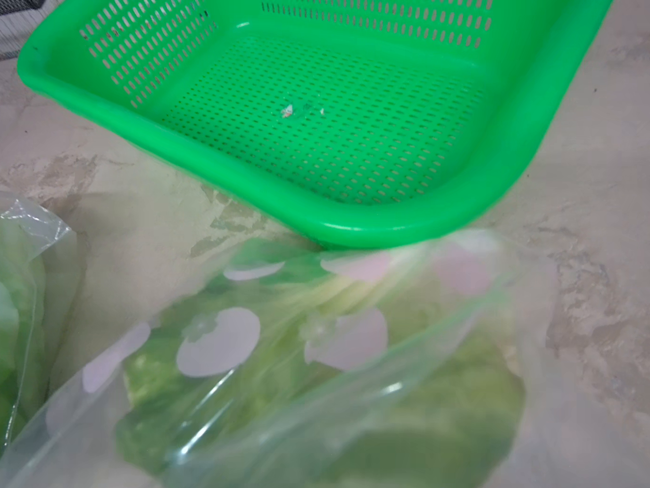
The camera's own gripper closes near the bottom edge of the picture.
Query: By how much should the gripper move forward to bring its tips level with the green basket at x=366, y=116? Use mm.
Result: 250 mm
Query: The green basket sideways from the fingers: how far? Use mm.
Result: right: 56 mm
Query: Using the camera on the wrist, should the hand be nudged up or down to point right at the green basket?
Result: up
